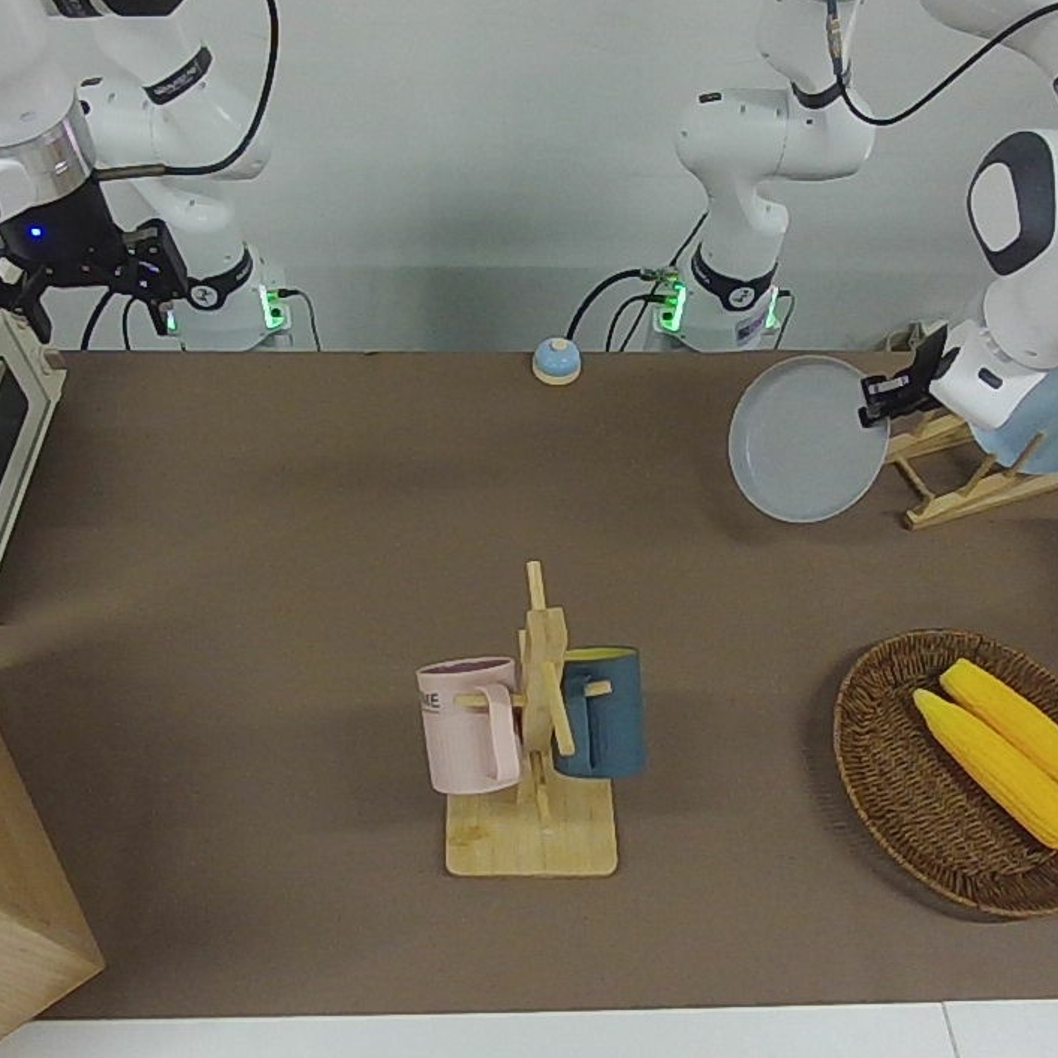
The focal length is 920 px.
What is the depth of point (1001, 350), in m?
0.756
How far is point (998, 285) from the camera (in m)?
0.753
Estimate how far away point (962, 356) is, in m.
0.767
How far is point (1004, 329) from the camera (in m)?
0.745
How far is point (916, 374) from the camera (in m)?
0.854
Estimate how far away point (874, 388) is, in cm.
88.4
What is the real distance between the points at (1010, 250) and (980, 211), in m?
0.045
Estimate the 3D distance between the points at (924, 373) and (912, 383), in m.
0.018
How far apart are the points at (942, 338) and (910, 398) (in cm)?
8.3
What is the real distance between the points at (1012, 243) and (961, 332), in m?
0.088
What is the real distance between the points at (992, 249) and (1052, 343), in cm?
8.8
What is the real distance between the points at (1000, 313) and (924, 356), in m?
0.101
